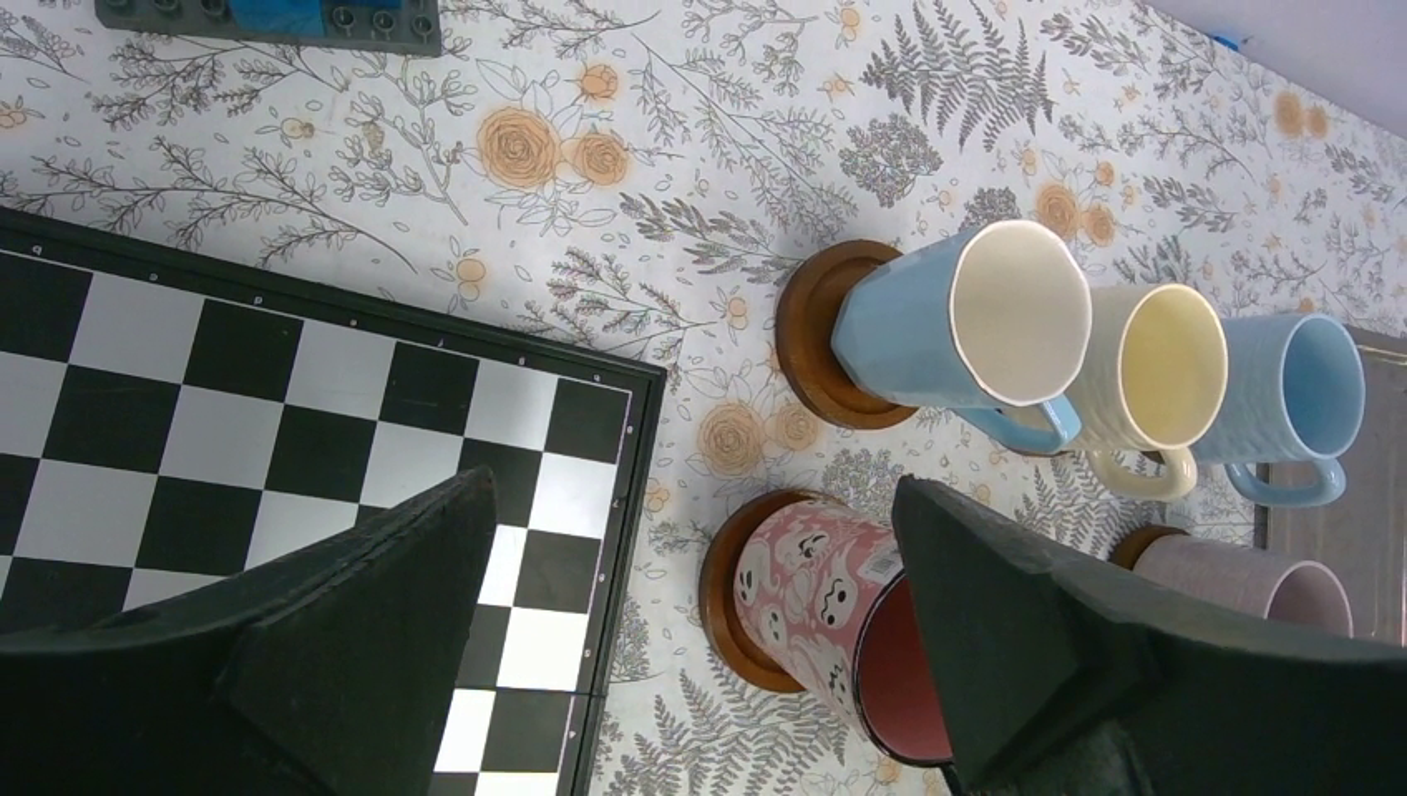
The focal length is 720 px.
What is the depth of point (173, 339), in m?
0.273
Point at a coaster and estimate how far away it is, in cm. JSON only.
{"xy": [828, 274], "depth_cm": 39.9}
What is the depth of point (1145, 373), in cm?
43.6
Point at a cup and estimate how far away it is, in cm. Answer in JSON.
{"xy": [925, 327], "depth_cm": 30.9}
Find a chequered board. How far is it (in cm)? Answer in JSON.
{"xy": [221, 422], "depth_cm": 27.8}
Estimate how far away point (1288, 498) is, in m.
0.478
